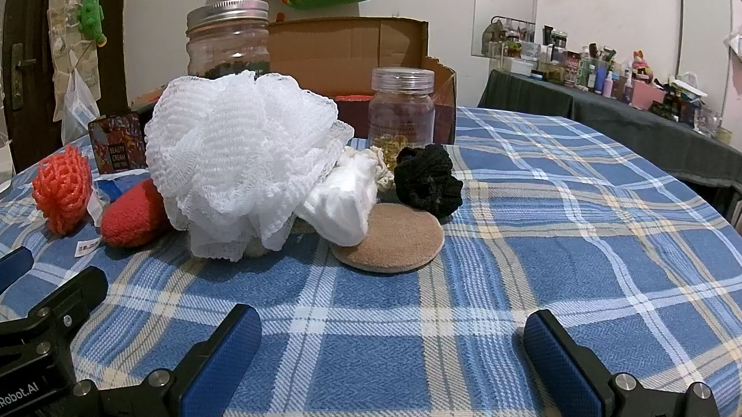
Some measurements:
[request] How wide is the black pompom at <426, 186>, so I know how far to open the claw (centimetres)? Answer in JSON.
[reply] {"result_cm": 3.4}
[request] Compare the depth of the smaller jar at <400, 109> and the cardboard box at <331, 57>. Which is farther? Answer in JSON.
[reply] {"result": "cardboard box"}
